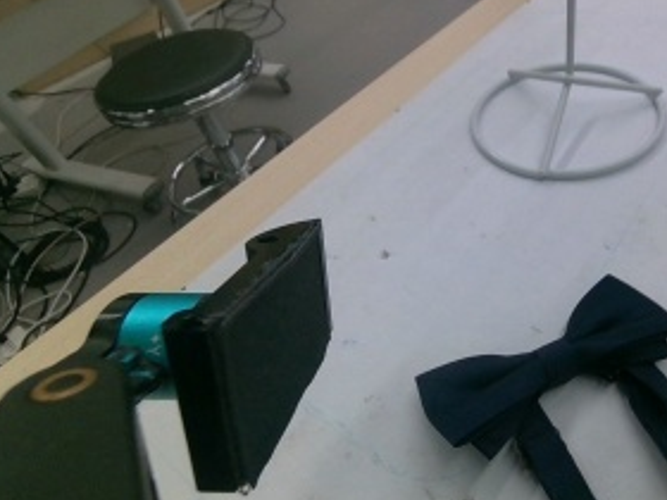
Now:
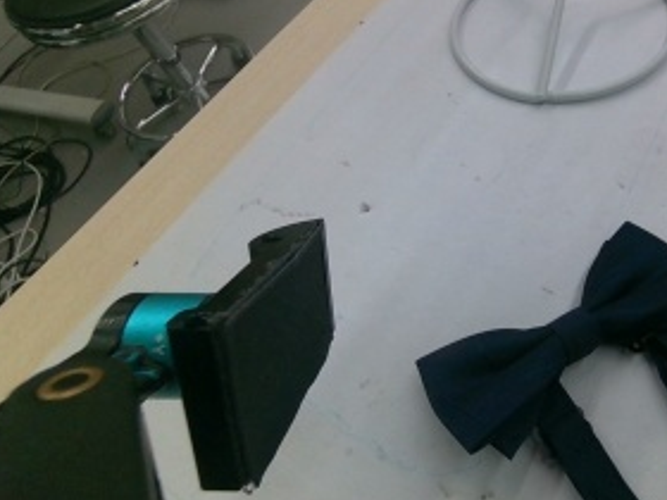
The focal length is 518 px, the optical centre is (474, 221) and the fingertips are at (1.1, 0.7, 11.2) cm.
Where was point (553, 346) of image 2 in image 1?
[535, 368]
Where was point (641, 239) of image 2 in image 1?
[621, 288]
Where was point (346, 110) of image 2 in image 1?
[377, 177]
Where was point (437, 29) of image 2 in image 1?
[460, 118]
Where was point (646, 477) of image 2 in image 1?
[612, 493]
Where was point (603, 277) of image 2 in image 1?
[585, 316]
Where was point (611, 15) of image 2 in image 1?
[607, 113]
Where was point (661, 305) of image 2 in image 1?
[633, 339]
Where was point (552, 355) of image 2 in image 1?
[533, 375]
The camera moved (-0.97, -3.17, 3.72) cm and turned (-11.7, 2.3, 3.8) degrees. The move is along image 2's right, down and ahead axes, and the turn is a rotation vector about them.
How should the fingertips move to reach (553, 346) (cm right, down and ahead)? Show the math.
Match in image 1: (535, 368)
Lens distortion: small
With the camera's turn undone = (535, 368) rotated by (11.7, -2.3, -3.8) degrees = (518, 255)
Disparity in y = 255 − 346 = -91 px
Pixels from centre = 255 − 221 = 34 px
Depth = (focal length × move down − pixels from centre × move ahead) / disparity = (518 × (-3.17) − 34 × 3.72) / (-91) = (-1642.06 − 126.48) / (-91) = -1768.54 / (-91) = 19.4 cm
Right of the camera = (x − centre x) × depth / focal length = (553 − 474) × 19.4 / 518 = 3.0 cm
Down from the camera = (y − centre y) × depth / focal length = (346 − 221) × 19.4 / 518 = 4.7 cm
From the fingertips = (right, down, depth) − fingertips = (3.0, 4.7, 19.4) − (1.1, 0.7, 11.2) = (1.9, 4.0, 8.2) cm
Would the fingertips close on that exact spot? no
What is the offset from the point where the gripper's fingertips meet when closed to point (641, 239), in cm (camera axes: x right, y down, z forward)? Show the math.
Match in image 1: (621, 288)
Lens distortion: small
With the camera's turn undone = (621, 288) rotated by (11.7, -2.3, -3.8) degrees = (599, 173)
Disparity in y = 173 − 239 = -66 px
Pixels from centre = 173 − 221 = -48 px
Depth = (focal length × move down − pixels from centre × move ahead) / disparity = (518 × (-3.17) − (-48) × 3.72) / (-66) = (-1642.06 − (-178.56)) / (-66) = -1463.5 / (-66) = 22.2 cm
Right of the camera = (x − centre x) × depth / focal length = (641 − 474) × 22.2 / 518 = 7.2 cm
Down from the camera = (y − centre y) × depth / focal length = (239 − 221) × 22.2 / 518 = 0.8 cm
From the fingertips = (right, down, depth) − fingertips = (7.2, 0.8, 22.2) − (1.1, 0.7, 11.2) = (6.1, 0.1, 11.0) cm
Would the fingertips close on that exact spot? no
